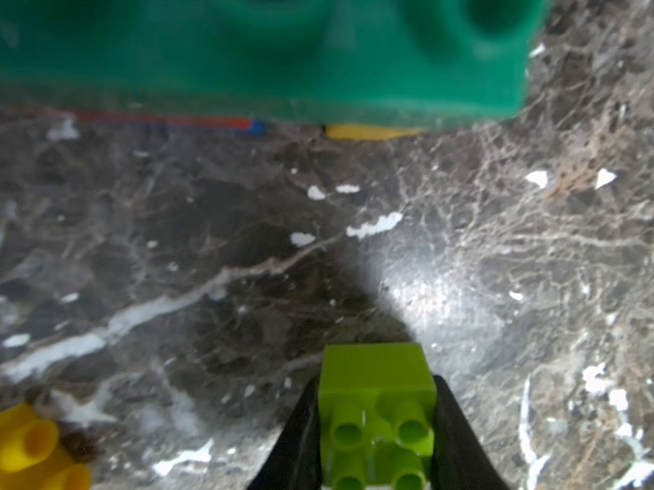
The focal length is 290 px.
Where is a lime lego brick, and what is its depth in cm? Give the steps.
Position in the image: (378, 388)
Opposite edges: (320, 416), (432, 416)
Size in pixels = 432 - 320 = 112 px
Physical size ≈ 3.1 cm
Distance = focal length * physical size / size in pixels = 290 * 3.1 / 112 = 8.0 cm
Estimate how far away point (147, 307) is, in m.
0.080
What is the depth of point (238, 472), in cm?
9.7
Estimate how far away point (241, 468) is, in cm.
9.7
